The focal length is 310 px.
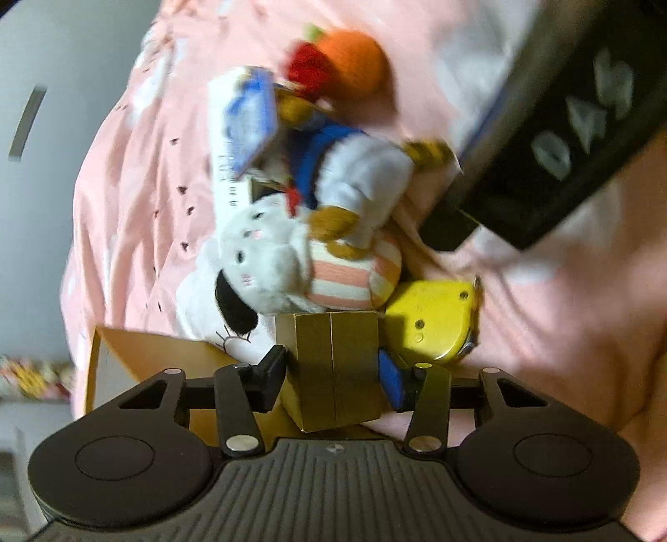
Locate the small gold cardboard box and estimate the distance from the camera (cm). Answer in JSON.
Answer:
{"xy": [334, 367], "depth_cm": 14.0}

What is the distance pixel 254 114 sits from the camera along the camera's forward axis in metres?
0.13

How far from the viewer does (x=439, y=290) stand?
0.17 metres

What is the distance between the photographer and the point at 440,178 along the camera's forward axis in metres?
0.16

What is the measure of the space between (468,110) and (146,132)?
48.4 cm

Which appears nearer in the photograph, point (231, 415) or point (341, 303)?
point (231, 415)

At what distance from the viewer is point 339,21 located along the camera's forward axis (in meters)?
0.14

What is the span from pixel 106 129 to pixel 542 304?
74.6 cm

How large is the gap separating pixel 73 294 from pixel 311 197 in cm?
94.5

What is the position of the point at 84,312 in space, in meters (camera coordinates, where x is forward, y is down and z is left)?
(0.427, 0.058, 0.462)

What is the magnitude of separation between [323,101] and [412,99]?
1.89 inches

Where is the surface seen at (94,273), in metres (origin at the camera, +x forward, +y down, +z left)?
(0.436, -0.014, 0.438)

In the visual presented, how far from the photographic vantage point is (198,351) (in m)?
0.23

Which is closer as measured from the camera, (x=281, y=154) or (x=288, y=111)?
(x=288, y=111)

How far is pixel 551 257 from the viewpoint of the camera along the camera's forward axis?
0.14 meters

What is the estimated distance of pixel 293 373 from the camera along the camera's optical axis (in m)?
0.14

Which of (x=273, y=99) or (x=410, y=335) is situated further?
(x=410, y=335)

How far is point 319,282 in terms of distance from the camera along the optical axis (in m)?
0.17
